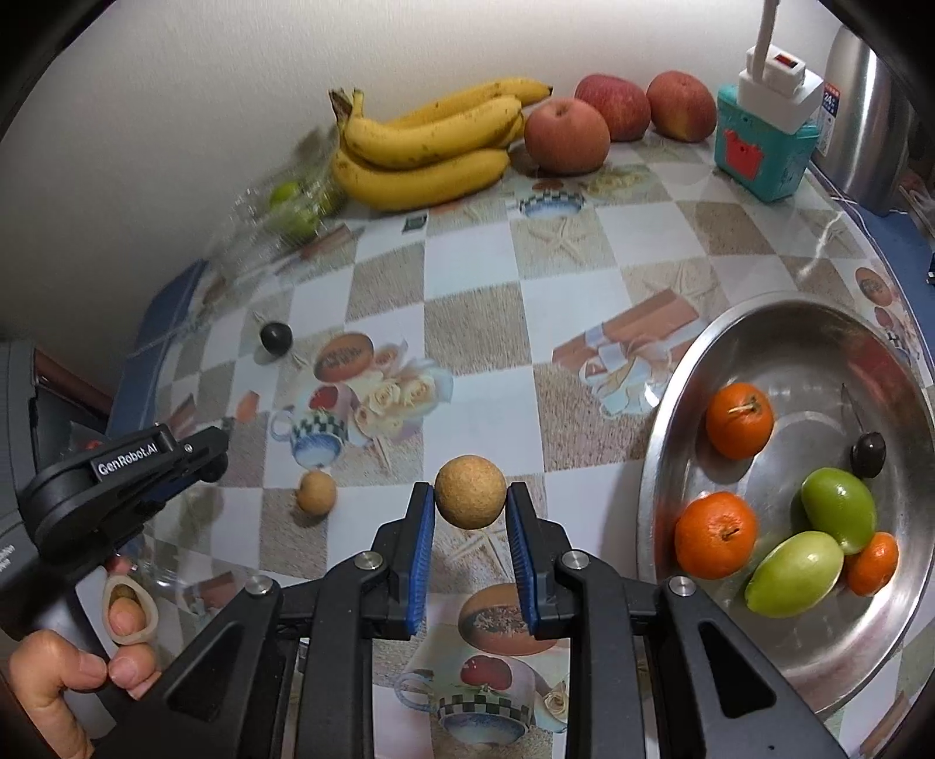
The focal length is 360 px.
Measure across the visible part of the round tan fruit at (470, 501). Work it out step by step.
True size ≈ 2.6 cm
Endpoints: (470, 455), (470, 529)
Apparent size = 529 - 455 = 74 px
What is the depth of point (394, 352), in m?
0.234
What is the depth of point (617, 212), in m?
0.221
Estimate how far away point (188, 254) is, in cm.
44.4
